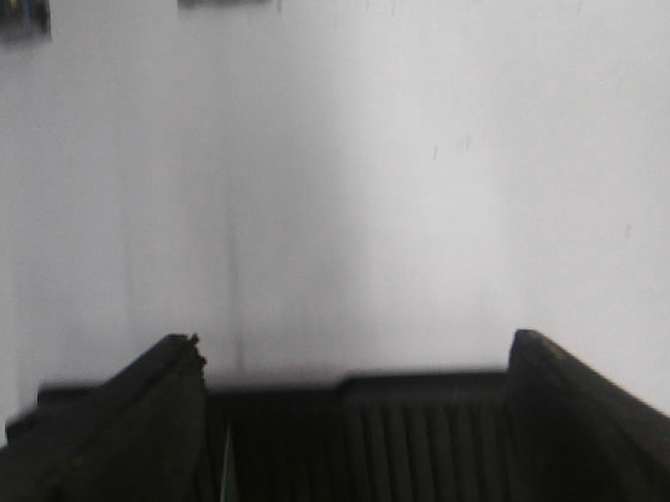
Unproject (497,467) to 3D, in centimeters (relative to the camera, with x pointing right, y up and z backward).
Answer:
(6.9, -9.1, -25.2)

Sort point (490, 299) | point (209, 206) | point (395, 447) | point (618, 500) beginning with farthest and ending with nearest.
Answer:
1. point (209, 206)
2. point (490, 299)
3. point (395, 447)
4. point (618, 500)

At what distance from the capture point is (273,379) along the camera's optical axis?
0.314 metres

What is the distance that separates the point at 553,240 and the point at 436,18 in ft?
0.414

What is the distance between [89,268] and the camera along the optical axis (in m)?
0.341

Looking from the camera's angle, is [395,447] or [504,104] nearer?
[395,447]

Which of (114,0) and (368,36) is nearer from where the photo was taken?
(368,36)

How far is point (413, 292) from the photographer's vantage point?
29.7 cm

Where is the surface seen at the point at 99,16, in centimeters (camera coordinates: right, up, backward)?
(-13.7, 13.7, -34.7)

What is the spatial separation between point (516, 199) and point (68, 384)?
10.41 inches

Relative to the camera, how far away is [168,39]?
335 millimetres

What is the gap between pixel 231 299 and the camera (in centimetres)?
32.0

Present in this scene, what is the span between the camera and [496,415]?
0.252 metres

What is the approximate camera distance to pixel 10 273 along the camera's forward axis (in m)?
0.354

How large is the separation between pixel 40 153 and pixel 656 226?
1.091ft

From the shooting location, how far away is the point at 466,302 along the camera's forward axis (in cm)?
29.0

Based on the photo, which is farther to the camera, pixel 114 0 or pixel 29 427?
pixel 114 0

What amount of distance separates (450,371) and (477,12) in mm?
179

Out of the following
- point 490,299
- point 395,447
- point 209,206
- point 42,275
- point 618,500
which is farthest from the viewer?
point 42,275

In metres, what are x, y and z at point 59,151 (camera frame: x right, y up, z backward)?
(-0.160, 0.058, -0.349)

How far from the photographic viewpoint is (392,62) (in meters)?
0.303

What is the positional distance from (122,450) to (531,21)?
10.90 inches

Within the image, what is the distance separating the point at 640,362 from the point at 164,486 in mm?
240
